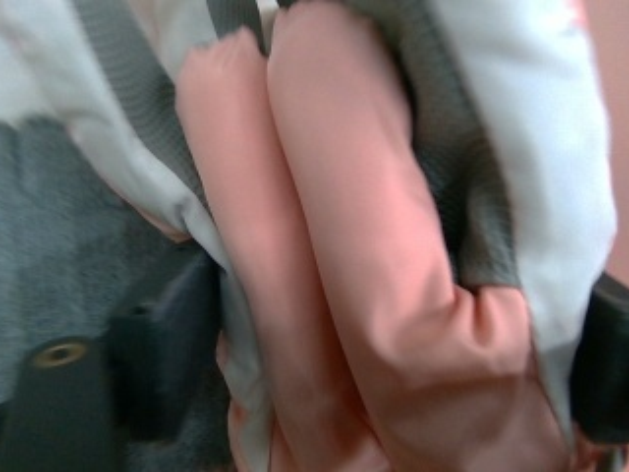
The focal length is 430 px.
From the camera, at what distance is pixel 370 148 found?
0.064 metres

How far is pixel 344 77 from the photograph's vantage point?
64 millimetres

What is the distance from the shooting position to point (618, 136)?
0.872 feet

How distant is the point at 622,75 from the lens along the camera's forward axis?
28.5 centimetres

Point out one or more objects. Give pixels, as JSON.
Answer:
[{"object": "bunched pink-and-white garment", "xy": [372, 256]}]
